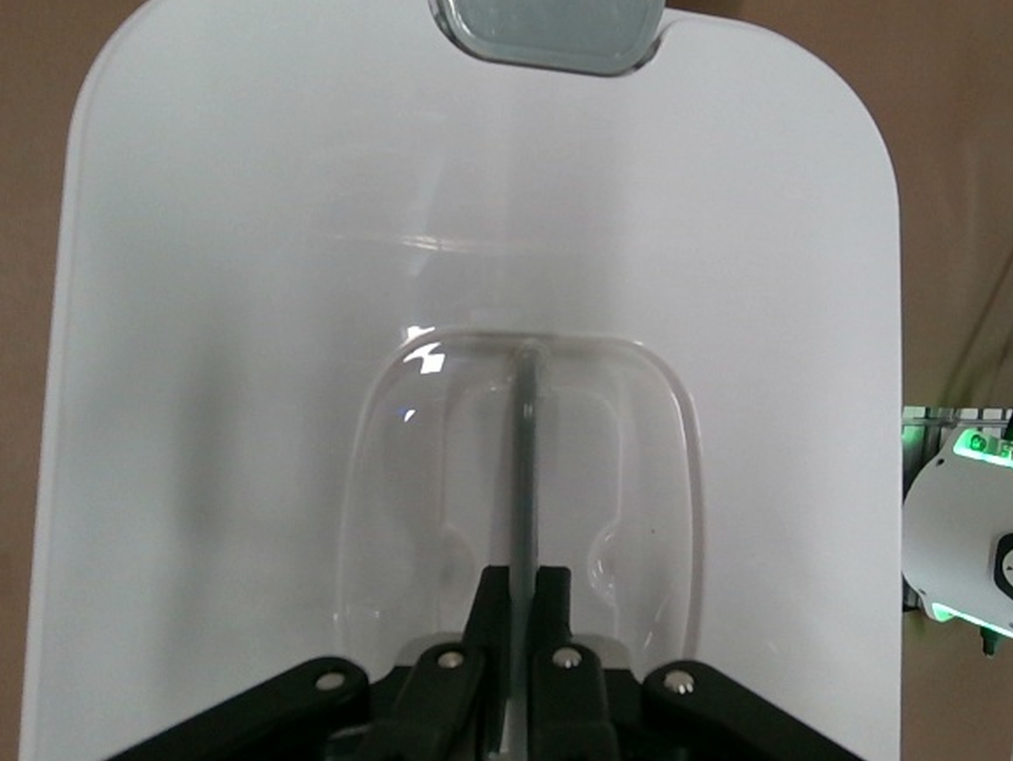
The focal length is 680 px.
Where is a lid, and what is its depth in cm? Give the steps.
Pixel: (263, 274)
Edges: (49, 358), (899, 362)
Size in the image = sqrt((899 - 49)**2 + (362 - 358)**2) = 850 px
Actual size ~ 22.9 cm
Distance from the camera = focal length * actual size / size in the image = 680 * 22.9 / 850 = 18.3 cm
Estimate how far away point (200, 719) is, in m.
0.10
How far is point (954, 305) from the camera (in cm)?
62.9
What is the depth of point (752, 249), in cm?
21.0
